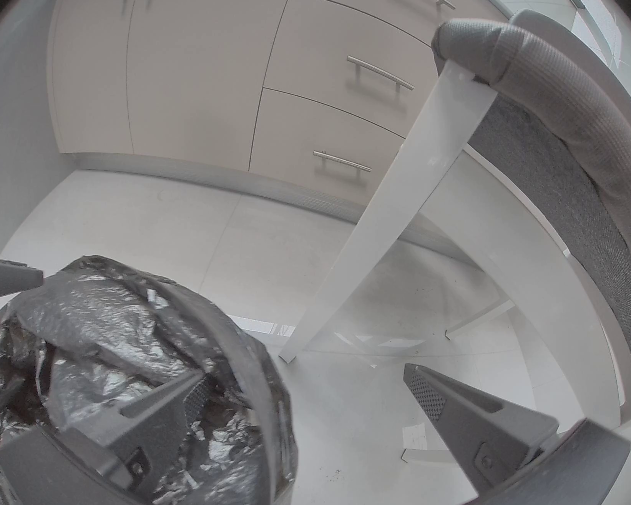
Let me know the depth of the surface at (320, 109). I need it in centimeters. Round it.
40 centimeters
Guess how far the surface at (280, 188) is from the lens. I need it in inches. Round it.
24 inches
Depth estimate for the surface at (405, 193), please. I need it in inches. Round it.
4 inches
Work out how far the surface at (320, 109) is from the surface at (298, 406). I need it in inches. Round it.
24 inches
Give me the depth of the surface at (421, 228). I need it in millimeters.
685 millimeters
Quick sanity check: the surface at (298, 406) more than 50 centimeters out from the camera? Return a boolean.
False
